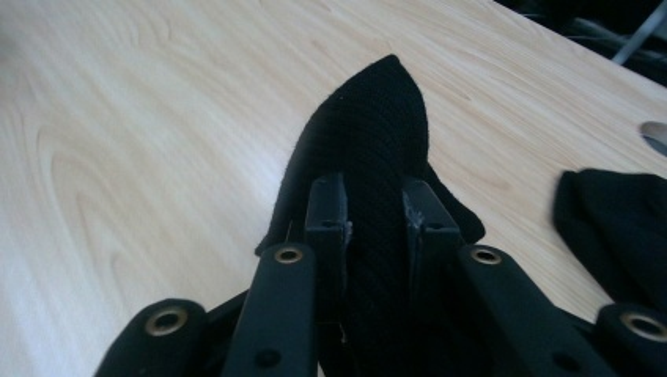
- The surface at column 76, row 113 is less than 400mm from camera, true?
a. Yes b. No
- a
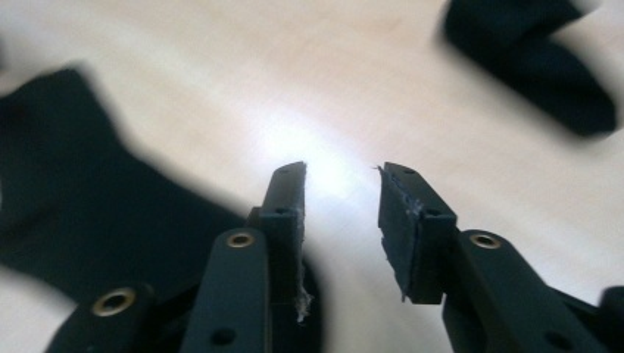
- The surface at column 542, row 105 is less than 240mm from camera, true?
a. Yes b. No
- a
